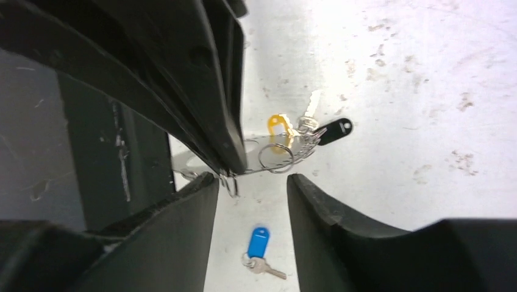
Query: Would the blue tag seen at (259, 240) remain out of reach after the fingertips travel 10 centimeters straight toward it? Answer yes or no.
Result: Yes.
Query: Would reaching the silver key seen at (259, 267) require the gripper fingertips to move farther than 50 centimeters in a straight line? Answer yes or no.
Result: No.
